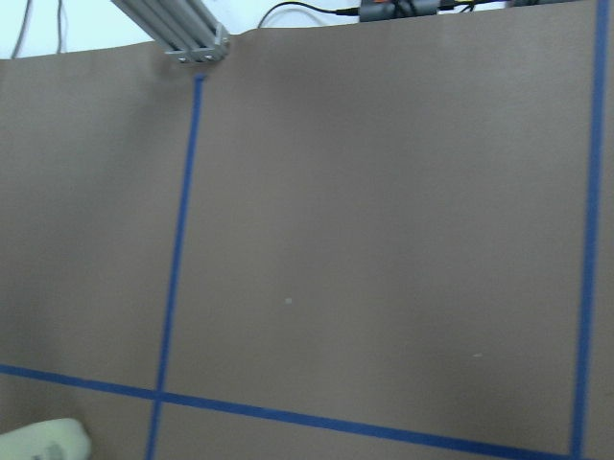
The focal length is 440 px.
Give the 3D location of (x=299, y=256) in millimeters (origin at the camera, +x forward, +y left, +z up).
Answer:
(435, 7, -28)

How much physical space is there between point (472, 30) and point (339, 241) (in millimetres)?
241

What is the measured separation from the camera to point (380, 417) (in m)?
0.397

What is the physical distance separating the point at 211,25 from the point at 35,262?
0.332 metres

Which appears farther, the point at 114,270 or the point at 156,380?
the point at 114,270

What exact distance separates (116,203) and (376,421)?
35.2 cm

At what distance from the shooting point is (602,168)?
0.385 m

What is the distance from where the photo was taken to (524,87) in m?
0.409

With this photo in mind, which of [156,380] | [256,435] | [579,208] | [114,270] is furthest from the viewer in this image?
[114,270]

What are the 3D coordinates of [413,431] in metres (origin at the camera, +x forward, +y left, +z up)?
(0.389, -0.094, -0.179)

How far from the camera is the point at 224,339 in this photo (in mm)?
441

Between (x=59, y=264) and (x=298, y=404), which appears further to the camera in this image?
(x=59, y=264)

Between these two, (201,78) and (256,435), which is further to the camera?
(201,78)

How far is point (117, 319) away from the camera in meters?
0.471

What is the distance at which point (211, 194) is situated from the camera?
1.528 ft

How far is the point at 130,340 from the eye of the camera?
0.464 m

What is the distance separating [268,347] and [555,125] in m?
0.337

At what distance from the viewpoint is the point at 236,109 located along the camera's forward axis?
0.473 metres

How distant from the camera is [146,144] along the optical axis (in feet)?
1.617

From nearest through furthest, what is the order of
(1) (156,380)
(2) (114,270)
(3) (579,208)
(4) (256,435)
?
(3) (579,208) < (4) (256,435) < (1) (156,380) < (2) (114,270)

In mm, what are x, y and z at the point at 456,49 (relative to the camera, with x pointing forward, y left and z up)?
(428, -144, 174)

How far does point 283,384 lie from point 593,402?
26.4 centimetres

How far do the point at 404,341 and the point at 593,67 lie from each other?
11.84 inches
